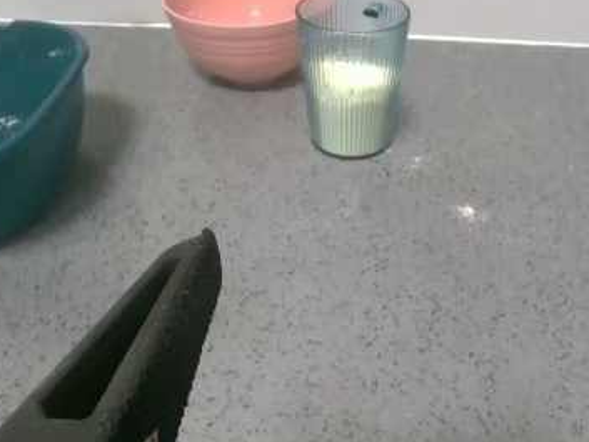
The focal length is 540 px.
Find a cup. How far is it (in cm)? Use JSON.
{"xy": [351, 19], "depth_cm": 43.6}
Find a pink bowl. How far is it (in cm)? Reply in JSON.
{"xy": [229, 44], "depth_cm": 46.0}
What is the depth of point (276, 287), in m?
0.352
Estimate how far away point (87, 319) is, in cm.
32.8
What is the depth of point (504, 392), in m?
0.304
